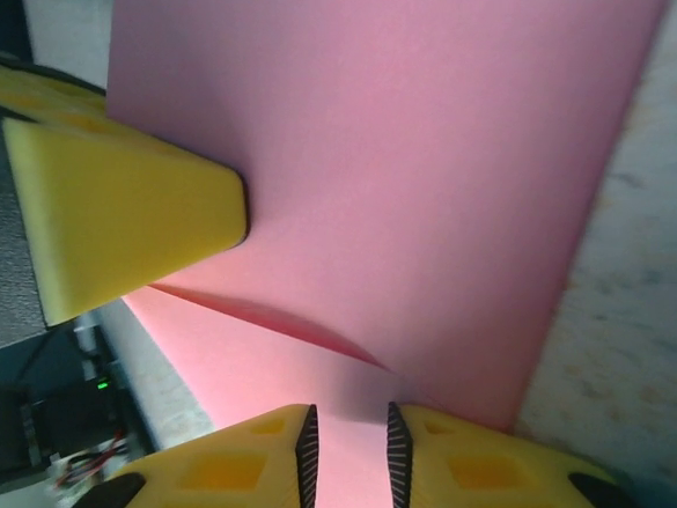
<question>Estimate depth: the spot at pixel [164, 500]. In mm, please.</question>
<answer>57 millimetres.</answer>
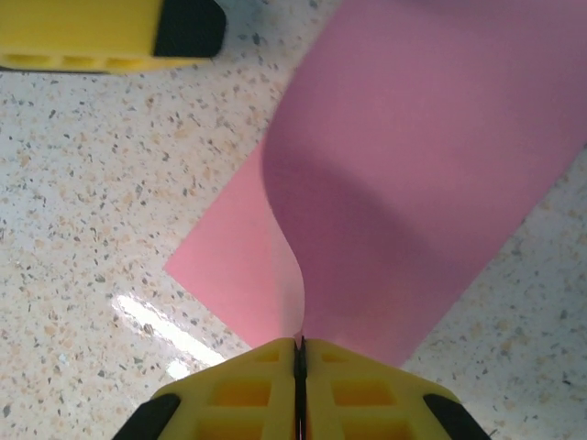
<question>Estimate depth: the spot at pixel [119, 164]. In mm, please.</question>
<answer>153 millimetres.</answer>
